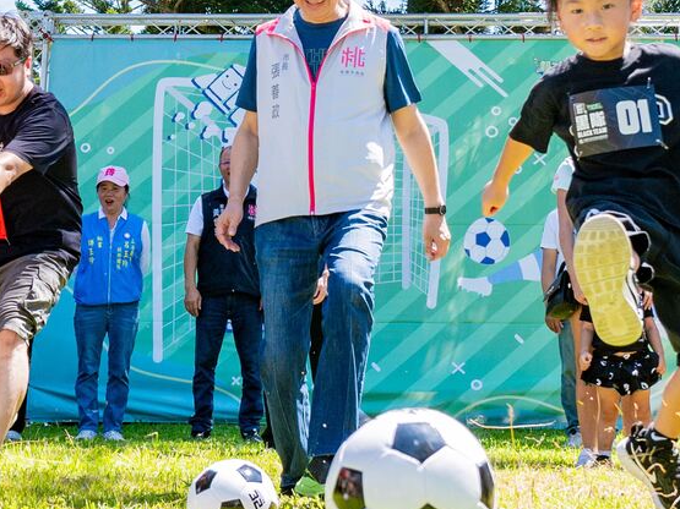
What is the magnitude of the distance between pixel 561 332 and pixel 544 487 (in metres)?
3.49

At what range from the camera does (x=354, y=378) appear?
3806 mm

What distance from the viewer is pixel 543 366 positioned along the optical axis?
957 cm

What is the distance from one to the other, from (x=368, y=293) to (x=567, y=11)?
1.23 m

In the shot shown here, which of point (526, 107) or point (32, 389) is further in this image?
point (32, 389)

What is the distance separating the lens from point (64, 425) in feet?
30.7

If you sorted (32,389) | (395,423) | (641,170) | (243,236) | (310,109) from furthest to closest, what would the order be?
(32,389) → (243,236) → (310,109) → (641,170) → (395,423)

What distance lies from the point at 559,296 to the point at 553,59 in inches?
274

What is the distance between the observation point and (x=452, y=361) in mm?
9526

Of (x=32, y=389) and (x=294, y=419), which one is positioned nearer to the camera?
(x=294, y=419)

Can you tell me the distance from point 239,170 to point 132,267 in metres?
4.12

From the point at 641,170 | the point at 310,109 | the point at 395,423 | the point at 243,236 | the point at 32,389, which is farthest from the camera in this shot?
the point at 32,389

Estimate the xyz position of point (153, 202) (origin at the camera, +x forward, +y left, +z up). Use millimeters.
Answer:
(9660, 1761, 493)

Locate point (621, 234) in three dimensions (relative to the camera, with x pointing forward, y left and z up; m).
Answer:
(2.85, -0.78, 0.06)

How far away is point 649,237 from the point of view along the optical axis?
311 cm

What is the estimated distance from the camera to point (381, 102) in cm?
410

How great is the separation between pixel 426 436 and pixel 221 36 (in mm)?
7884

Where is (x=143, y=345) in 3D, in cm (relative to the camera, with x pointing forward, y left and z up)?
(956, 183, -85)

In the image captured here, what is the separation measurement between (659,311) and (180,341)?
22.2 ft

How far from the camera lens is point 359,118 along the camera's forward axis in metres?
4.00

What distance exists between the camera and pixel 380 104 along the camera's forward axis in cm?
409

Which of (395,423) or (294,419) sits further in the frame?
(294,419)

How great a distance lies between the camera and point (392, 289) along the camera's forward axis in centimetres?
957
